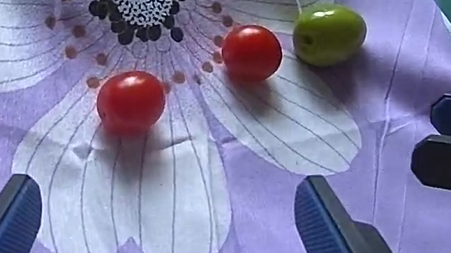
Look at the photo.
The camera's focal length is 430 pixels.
Input: If the image were wrongly displayed as its mirror image, which way would one look from the red cherry tomato at (130, 98) to find the green fruit at (329, 33), left or right?
Output: Left.
Input: If the arms must not cross, with one working from the image's left and the other from its right, which object goes to the left arm, the green fruit at (329, 33) or the red cherry tomato at (130, 98)?
Output: The red cherry tomato.
